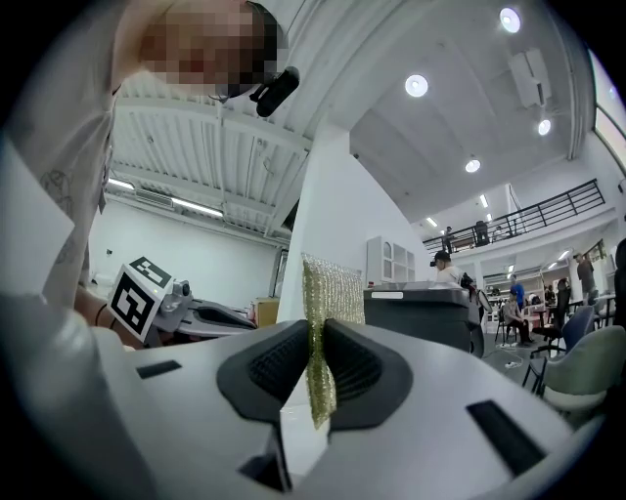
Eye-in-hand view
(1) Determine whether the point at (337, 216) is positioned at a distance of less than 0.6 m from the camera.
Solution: no
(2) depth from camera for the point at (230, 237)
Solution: 3.9 m
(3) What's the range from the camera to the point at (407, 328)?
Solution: 0.4 m
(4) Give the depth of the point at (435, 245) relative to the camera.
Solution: 4.6 m
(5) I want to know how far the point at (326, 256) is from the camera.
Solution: 0.7 m
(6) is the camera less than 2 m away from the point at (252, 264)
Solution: no
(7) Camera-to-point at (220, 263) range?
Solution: 3.6 m
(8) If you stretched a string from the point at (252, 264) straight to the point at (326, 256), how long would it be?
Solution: 3.8 m
